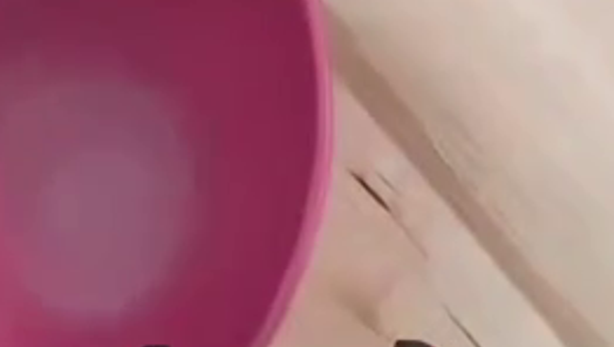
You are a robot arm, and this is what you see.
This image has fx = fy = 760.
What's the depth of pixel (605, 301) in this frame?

0.180 meters

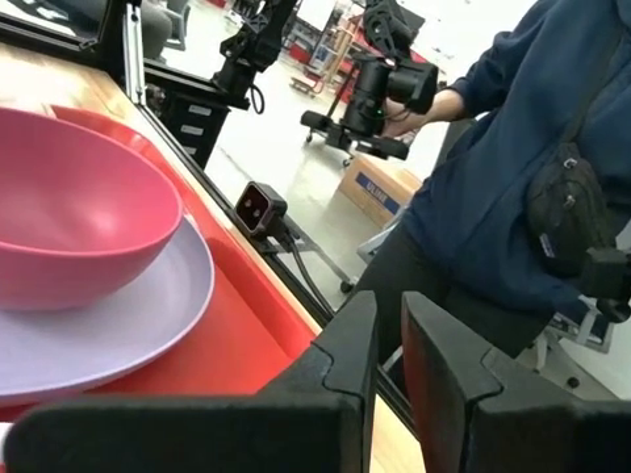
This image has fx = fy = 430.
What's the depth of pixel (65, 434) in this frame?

0.036 meters

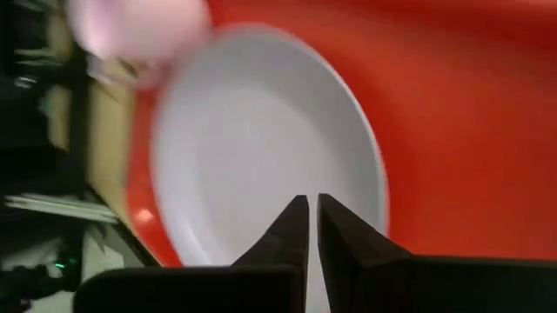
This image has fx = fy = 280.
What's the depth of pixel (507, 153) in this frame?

0.158 meters

